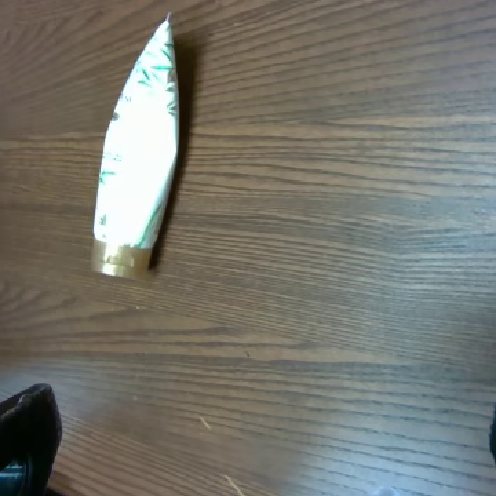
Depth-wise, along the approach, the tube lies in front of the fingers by 287 mm.
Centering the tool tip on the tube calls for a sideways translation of 108 mm to the left.
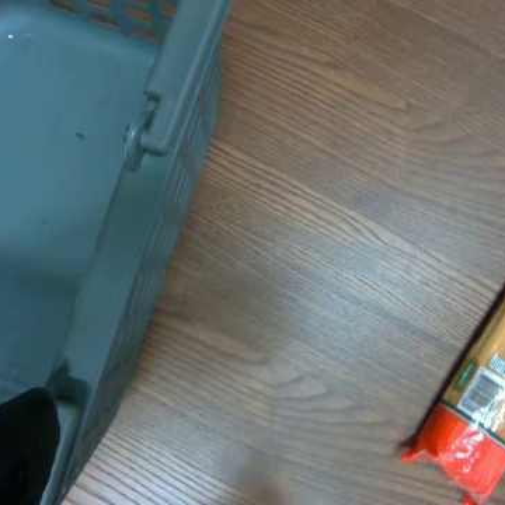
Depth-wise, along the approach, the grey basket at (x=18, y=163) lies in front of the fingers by 334 mm.
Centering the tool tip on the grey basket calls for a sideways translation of 247 mm to the left.
